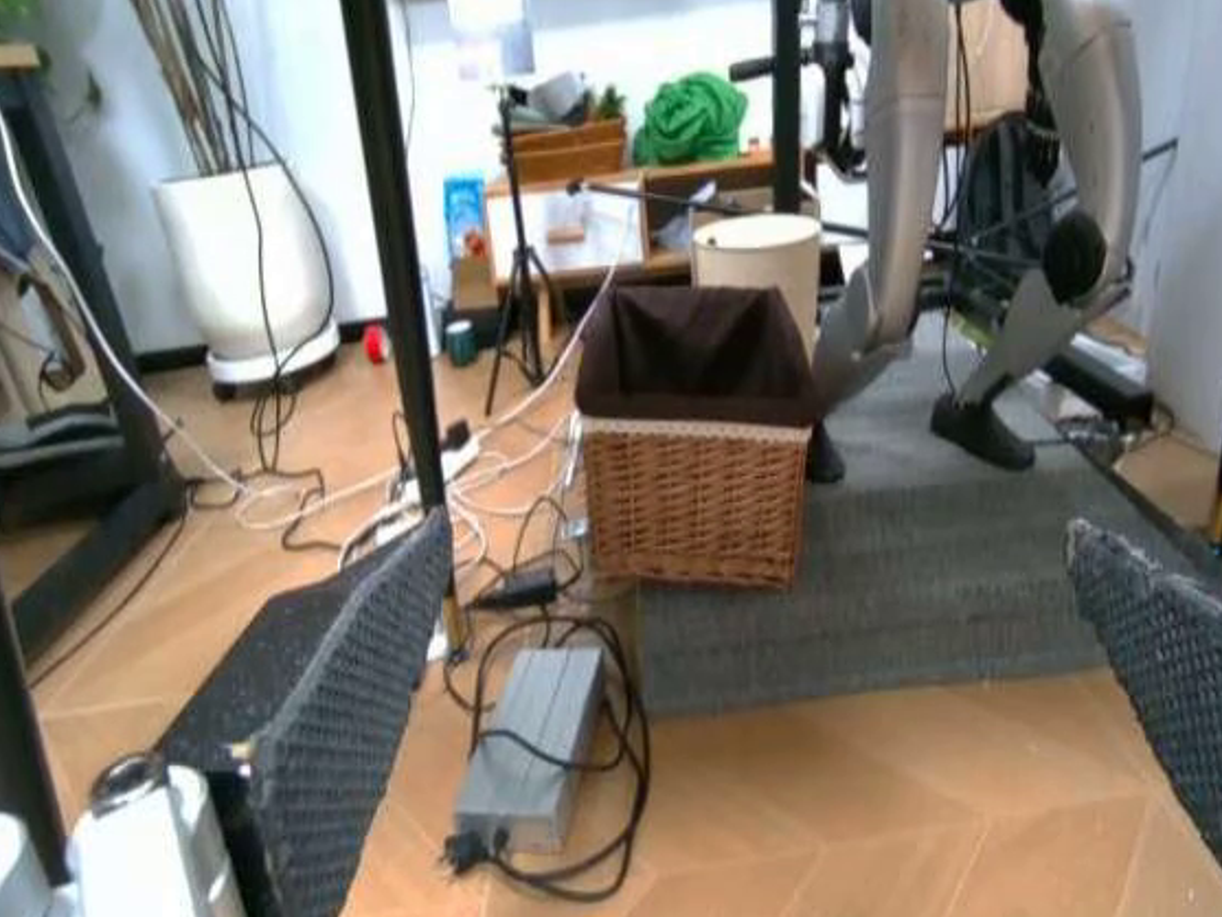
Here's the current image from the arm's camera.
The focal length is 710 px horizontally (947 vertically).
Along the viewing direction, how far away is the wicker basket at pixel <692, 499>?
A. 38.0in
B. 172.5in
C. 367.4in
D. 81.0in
A.
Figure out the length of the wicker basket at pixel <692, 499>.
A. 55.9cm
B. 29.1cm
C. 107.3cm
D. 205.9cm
B.
